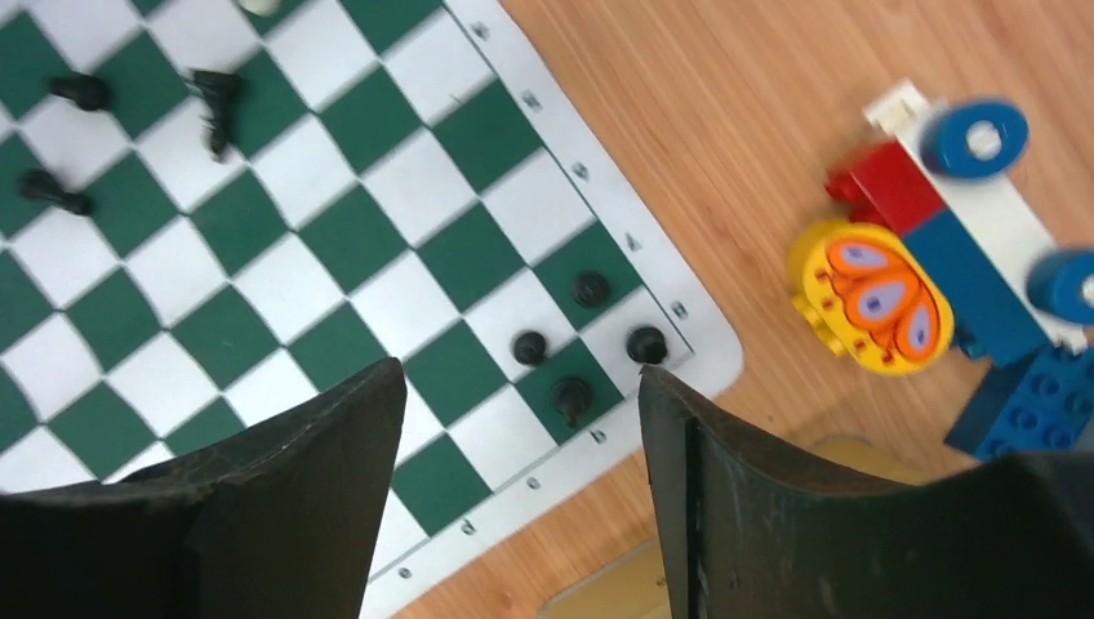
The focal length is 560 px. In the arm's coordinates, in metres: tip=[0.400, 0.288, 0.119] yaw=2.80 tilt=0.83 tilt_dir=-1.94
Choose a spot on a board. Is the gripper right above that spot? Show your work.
Board: pixel (400, 218)
Spot straight below the gripper: (526, 338)
Gap right in the image ~ -0.055 m
Gap up in the image ~ 0.053 m
Image right, in the arm's axes = (cos(yaw), sin(yaw)) = (cos(2.80), sin(2.80)) = (-0.942, 0.335)
Image up, in the arm's axes = (-sin(yaw), cos(yaw)) = (-0.335, -0.942)
Move = gap right * image right + gap up * image up = -0.055 * (-0.942, 0.335) + 0.053 * (-0.335, -0.942) = (0.034, -0.068) m
Goal = tip + move = (0.400, 0.288) + (0.034, -0.068) = (0.434, 0.220) m
Distance to move = sqrt(0.034**2 + (-0.068)**2) = 0.076 m
Lined up (within 0.02 m)? 0.076 >= 0.02, so no
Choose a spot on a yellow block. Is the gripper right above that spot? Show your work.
Yellow block: pixel (871, 303)
Spot straight below the gripper: (526, 338)
Gap right in the image ~ 0.133 m
Gap up in the image ~ 0.014 m
Image right, in the arm's axes = (cos(yaw), sin(yaw)) = (cos(2.80), sin(2.80)) = (-0.942, 0.335)
Image up, in the arm's axes = (-sin(yaw), cos(yaw)) = (-0.335, -0.942)
Move = gap right * image right + gap up * image up = 0.133 * (-0.942, 0.335) + 0.014 * (-0.335, -0.942) = (-0.130, 0.031) m
Goal = tip + move = (0.400, 0.288) + (-0.130, 0.031) = (0.270, 0.319) m
Distance to move = sqrt((-0.130)**2 + 0.031**2) = 0.134 m
Lined up (within 0.02 m)? 0.134 >= 0.02, so no
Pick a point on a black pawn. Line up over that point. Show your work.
Black pawn: pixel (81, 89)
Spot straight below the gripper: (526, 338)
Gap right in the image ~ -0.187 m
Gap up in the image ~ 0.109 m
Image right, in the arm's axes = (cos(yaw), sin(yaw)) = (cos(2.80), sin(2.80)) = (-0.942, 0.335)
Image up, in the arm's axes = (-sin(yaw), cos(yaw)) = (-0.335, -0.942)
Move = gap right * image right + gap up * image up = -0.187 * (-0.942, 0.335) + 0.109 * (-0.335, -0.942) = (0.140, -0.165) m
Goal = tip + move = (0.400, 0.288) + (0.140, -0.165) = (0.540, 0.123) m
Distance to move = sqrt(0.140**2 + (-0.165)**2) = 0.216 m
Lined up already (within 0.02 m)? 0.216 >= 0.02, so no
